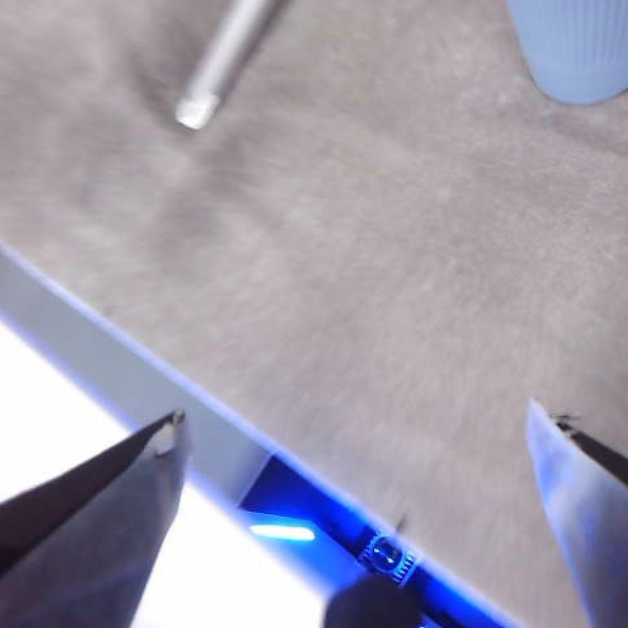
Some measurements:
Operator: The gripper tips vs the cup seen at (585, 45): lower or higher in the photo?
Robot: lower
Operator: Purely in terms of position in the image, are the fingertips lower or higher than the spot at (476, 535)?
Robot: higher
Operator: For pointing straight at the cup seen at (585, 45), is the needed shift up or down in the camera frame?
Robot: up
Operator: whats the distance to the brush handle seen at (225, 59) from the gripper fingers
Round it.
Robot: 32 cm
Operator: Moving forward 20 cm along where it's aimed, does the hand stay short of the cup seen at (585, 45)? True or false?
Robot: false
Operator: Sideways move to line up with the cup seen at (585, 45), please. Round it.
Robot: right: 9 cm
